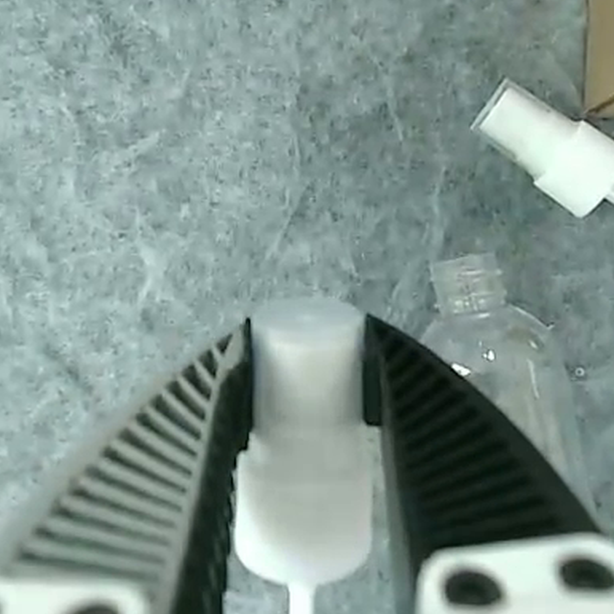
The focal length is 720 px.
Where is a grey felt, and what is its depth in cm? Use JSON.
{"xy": [150, 107], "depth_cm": 22.0}
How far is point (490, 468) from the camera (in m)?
0.095
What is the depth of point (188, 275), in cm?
21.7
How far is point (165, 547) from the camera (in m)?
0.082
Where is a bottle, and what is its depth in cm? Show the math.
Location: (493, 343)
Edges: (433, 265), (582, 467)
Size in pixels = √((582 − 433)² + (467 − 265)²) = 251 px
True size ≈ 7.4 cm
Distance = focal length × true size ÷ size in pixels = 720 × 7.4 ÷ 251 = 21.2 cm
